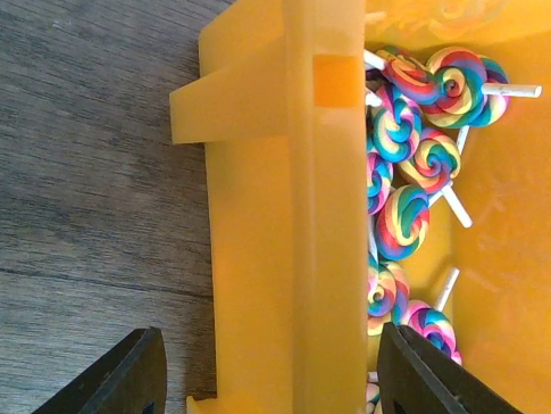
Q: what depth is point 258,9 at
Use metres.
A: About 0.09 m.
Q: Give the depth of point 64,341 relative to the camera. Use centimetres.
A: About 12 cm.
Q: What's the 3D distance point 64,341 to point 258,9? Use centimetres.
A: About 10 cm.
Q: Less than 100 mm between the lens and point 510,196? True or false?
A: False.
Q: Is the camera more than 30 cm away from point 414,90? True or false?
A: False.
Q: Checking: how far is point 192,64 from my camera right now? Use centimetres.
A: About 13 cm.
